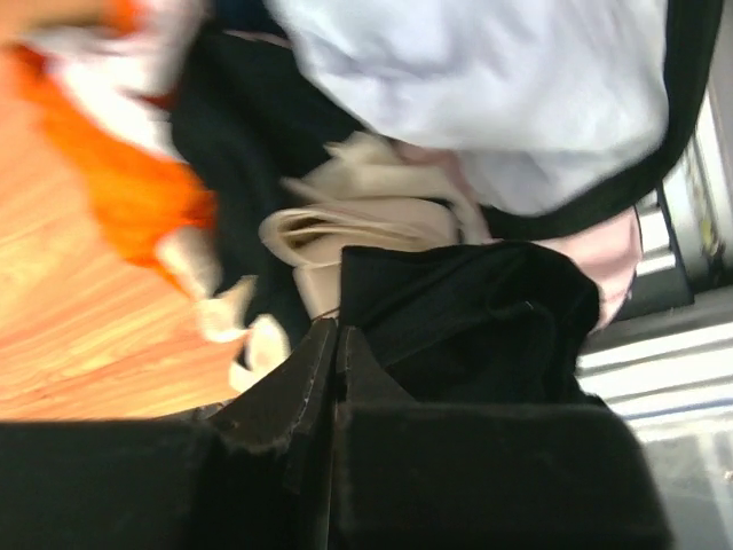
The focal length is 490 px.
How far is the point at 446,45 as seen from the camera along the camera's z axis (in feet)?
0.587

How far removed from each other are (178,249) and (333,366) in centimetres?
16.2

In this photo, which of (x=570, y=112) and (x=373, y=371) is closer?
(x=373, y=371)

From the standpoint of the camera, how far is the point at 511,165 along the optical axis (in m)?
0.216

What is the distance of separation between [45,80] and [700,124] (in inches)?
12.80

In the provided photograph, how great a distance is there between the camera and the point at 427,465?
32 millimetres

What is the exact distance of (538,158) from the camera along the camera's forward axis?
8.30 inches

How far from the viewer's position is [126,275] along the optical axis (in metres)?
0.344

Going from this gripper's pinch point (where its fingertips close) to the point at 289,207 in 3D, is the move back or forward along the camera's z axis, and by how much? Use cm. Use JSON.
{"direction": "forward", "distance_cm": 6.8}

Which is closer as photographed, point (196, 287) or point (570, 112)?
point (570, 112)

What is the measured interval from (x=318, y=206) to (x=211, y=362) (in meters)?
0.219

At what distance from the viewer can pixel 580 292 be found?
0.206 metres

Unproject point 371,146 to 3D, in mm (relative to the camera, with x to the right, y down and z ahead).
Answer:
(2, -57, 216)

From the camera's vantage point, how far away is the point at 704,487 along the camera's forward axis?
363mm

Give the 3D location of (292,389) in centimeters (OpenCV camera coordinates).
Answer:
(-1.4, 2.1, 9.1)

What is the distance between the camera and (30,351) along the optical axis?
42.4cm

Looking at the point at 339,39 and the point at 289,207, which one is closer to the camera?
the point at 339,39

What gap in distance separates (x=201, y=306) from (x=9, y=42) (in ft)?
0.569

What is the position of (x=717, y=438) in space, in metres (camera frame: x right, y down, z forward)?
(0.236, 0.110, 0.331)

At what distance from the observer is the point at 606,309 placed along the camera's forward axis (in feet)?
0.909

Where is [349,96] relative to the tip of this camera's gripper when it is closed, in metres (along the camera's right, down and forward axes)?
(0.002, -0.088, 0.046)

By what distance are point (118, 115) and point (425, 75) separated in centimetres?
12.8

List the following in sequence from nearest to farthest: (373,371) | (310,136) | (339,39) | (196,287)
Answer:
(373,371) < (339,39) < (310,136) < (196,287)

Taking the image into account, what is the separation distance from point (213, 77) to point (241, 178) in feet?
0.135

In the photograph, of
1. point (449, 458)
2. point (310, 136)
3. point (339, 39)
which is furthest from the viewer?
point (310, 136)

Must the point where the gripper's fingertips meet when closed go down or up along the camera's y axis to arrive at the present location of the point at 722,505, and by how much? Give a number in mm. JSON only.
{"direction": "down", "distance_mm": 157}

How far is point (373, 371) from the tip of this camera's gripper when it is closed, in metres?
0.049
